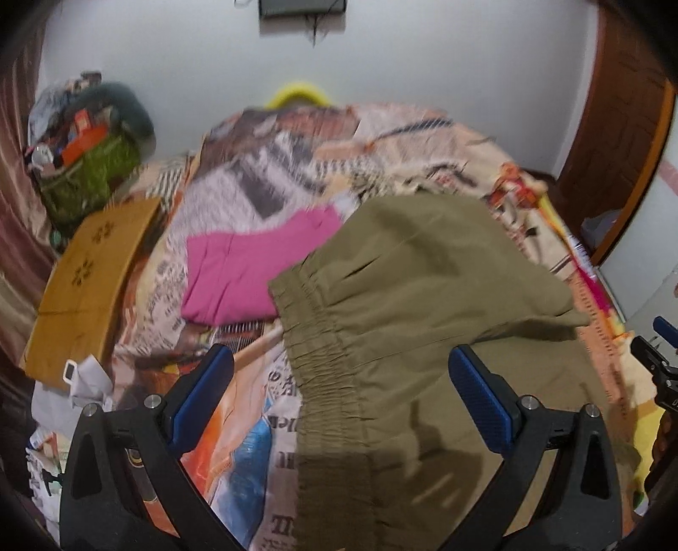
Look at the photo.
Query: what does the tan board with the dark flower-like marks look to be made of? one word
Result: Wood
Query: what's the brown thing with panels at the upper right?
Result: A door
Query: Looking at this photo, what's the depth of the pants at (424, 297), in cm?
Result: roughly 25.3 cm
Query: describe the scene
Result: A bed with a patterned, multicolored cover has an olive garment with an elasticated waist and a folded pink cloth lying on it. Two dark gripper fingers with blue pads reach in from the bottom. Around the bed are a wooden board with dark flower-like marks, a pile of assorted items, a pale wall and a brown door.
